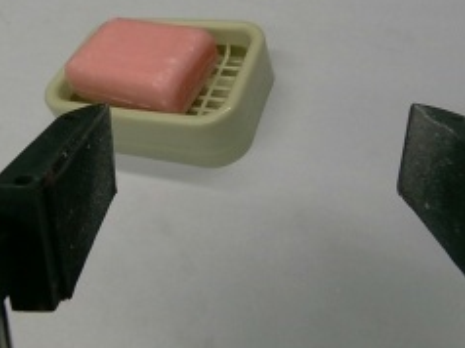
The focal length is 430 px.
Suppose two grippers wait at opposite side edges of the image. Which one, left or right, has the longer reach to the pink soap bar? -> right
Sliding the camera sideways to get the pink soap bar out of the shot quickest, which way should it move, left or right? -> right
